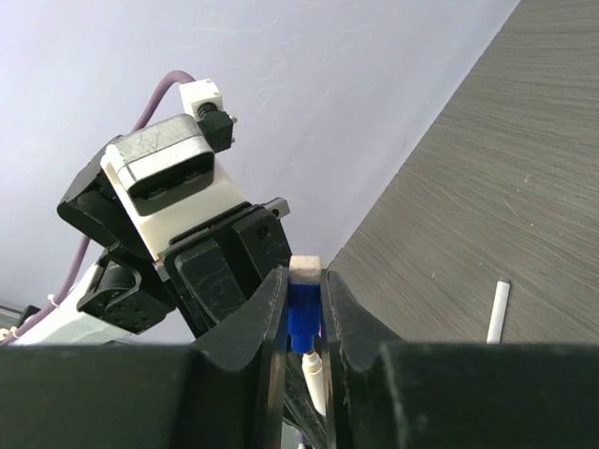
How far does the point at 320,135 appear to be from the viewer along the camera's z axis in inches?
27.88

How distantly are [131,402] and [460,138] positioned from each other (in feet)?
2.16

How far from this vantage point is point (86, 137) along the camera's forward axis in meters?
0.61

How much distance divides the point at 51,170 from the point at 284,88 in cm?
38.0

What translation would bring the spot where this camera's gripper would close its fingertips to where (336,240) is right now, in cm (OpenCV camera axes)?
(7.3, 1.3, 65.8)

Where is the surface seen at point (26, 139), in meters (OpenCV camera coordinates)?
(-0.394, -0.122, 0.592)

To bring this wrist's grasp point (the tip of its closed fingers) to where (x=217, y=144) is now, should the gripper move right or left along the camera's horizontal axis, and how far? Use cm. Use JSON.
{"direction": "left", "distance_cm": 4.3}

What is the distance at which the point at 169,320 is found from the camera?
0.76 metres

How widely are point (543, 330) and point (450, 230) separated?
0.623 feet

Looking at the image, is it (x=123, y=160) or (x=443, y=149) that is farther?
(x=443, y=149)

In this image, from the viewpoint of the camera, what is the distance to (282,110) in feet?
2.21

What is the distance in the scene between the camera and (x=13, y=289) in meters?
0.67

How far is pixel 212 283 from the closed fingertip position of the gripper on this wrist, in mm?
66

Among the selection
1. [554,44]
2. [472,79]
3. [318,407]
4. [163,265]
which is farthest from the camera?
[472,79]

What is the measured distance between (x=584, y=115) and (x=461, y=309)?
0.876ft

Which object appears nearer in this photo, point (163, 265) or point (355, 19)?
point (163, 265)

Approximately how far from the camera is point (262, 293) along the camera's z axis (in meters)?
0.12

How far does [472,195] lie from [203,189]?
435 millimetres

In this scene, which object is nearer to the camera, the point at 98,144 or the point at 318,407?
the point at 318,407

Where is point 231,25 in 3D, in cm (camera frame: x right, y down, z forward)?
(-10.0, -29.5, 60.3)

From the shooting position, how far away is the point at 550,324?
38.6 centimetres

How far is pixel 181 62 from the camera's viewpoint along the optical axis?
0.60 metres

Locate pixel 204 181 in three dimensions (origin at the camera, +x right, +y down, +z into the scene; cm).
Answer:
(-4.9, -2.2, 21.2)

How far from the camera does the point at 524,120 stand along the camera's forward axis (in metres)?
0.53

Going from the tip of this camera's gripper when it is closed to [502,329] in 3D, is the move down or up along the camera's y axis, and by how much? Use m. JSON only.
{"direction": "down", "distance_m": 0.093}

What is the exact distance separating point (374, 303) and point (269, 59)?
411mm

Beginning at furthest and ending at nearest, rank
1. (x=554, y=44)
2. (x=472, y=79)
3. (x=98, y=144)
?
(x=472, y=79) > (x=98, y=144) > (x=554, y=44)
